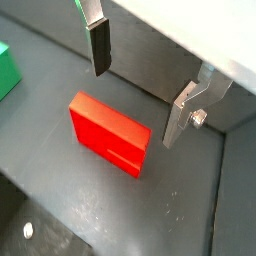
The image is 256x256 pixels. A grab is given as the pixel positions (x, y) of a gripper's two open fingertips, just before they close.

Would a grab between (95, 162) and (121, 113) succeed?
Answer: Yes

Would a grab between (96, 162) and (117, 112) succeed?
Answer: Yes

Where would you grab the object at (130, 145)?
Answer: [[81, 157], [135, 119]]

